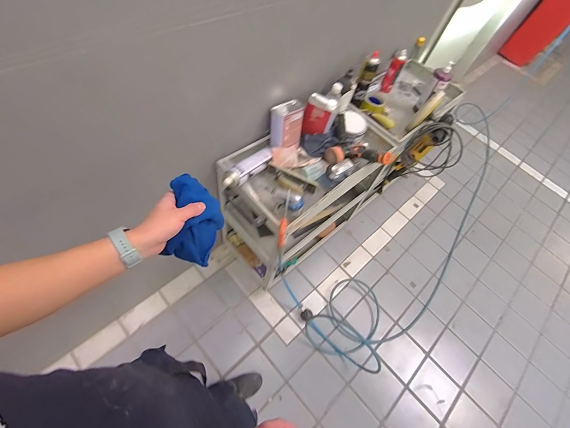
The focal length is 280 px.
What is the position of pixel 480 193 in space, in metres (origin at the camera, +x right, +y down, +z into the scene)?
(1.435, -0.147, 2.076)

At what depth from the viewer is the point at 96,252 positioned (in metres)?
0.414

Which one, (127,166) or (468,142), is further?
(468,142)

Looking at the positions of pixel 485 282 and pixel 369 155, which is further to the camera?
pixel 485 282

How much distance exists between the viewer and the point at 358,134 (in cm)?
119.0

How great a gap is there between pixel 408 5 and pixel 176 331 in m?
1.870

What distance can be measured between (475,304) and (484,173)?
1126 millimetres

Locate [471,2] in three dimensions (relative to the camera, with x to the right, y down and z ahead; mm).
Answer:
(1387, -1572, 2105)

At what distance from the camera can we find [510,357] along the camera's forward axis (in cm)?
145.9

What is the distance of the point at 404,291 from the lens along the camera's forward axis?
63.73 inches

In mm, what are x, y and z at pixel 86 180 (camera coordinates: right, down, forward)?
(-527, -89, 754)

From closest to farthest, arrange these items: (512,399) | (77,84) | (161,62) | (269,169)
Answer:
(77,84) < (161,62) < (269,169) < (512,399)

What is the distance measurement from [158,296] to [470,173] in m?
2.294

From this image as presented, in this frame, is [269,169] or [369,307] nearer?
[269,169]

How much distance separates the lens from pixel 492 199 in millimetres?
2066

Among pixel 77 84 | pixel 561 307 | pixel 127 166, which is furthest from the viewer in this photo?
pixel 561 307

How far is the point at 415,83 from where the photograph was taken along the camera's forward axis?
1.544 meters

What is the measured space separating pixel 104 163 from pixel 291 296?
1139 mm

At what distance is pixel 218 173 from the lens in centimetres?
102.6

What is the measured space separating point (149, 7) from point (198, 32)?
133 mm

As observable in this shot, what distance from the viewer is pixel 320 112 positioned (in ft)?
3.499

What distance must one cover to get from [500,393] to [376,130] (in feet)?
4.646

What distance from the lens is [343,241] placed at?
173.4 centimetres
